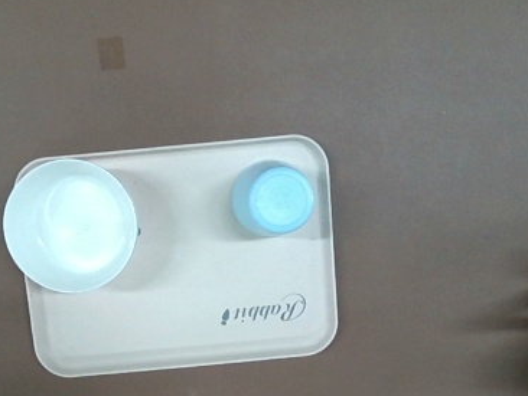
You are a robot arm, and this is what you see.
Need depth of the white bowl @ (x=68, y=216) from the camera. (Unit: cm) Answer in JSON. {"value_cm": 53.6}
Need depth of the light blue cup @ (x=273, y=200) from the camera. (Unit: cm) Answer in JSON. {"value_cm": 46.2}
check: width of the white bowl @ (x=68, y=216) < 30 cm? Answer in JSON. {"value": true}
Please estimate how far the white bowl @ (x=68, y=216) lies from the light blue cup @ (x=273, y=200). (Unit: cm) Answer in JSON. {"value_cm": 20.0}
